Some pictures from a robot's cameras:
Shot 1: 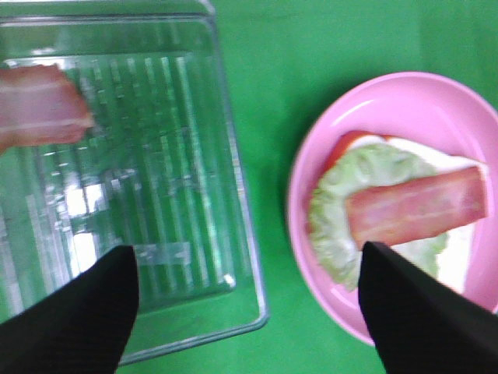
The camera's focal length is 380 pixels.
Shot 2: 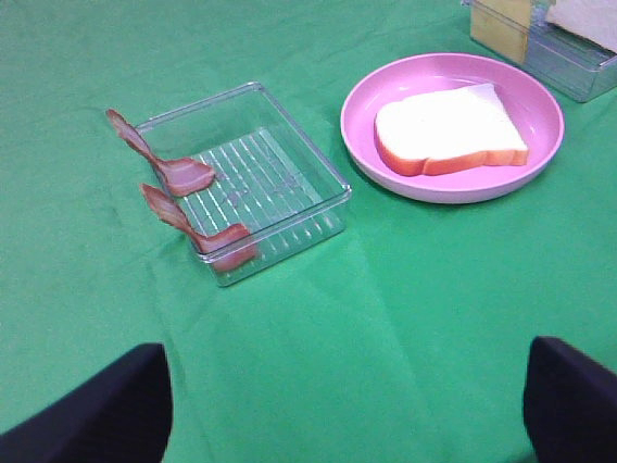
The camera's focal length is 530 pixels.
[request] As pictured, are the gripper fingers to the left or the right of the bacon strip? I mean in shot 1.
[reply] left
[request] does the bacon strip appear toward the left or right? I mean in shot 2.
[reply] left
